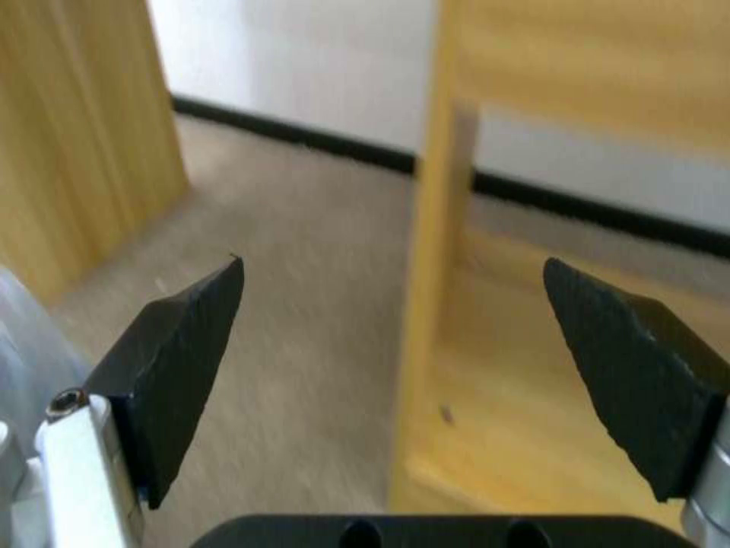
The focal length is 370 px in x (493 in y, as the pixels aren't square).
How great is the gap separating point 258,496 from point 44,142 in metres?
0.630

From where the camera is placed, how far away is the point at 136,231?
0.863 m

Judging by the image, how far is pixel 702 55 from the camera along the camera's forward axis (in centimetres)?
18.5

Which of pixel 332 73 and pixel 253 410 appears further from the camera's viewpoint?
pixel 332 73

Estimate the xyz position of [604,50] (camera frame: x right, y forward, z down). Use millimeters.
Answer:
(129, 198, -90)

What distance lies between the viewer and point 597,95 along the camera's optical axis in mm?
208

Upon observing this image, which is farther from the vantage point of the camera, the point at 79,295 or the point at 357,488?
the point at 79,295

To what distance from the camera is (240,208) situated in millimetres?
926

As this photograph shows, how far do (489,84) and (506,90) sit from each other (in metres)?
0.010

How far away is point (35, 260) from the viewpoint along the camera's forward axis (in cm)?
69.5

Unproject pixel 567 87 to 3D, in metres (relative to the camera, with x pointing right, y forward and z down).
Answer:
(0.116, 0.211, -0.080)

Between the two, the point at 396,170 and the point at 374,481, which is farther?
the point at 396,170

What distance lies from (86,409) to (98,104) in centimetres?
88.9

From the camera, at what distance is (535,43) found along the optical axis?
207 mm

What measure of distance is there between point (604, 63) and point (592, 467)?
0.411 metres

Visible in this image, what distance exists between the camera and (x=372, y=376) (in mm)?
606

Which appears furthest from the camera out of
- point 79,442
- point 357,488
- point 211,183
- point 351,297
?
point 211,183

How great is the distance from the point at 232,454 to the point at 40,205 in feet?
1.767

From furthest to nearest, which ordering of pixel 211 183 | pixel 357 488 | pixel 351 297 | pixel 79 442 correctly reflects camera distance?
pixel 211 183, pixel 351 297, pixel 357 488, pixel 79 442

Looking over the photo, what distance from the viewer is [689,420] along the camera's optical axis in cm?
7.3

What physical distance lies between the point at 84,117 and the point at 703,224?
51.72 inches

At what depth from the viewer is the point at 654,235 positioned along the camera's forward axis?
0.819 metres

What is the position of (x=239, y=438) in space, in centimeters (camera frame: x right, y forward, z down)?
(-18.3, 53.0, 18.0)
